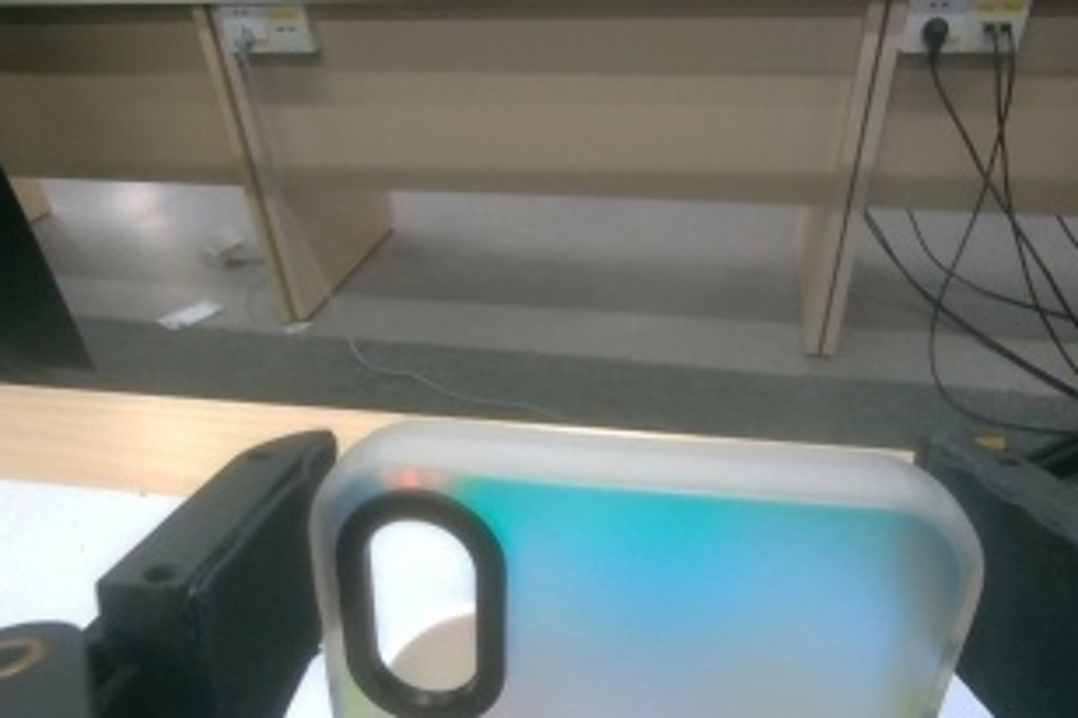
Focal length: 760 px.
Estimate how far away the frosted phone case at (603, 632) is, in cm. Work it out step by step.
Physical size ≈ 7.0 cm
Opposite edges: (327, 632), (964, 632)
Apparent size = 964 - 327 = 637 px
Distance = focal length · physical size / apparent size = 760 · 7.0 / 637 = 8.4 cm
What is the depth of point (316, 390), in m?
1.551
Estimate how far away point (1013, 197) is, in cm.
124.3
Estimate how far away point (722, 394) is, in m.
1.487
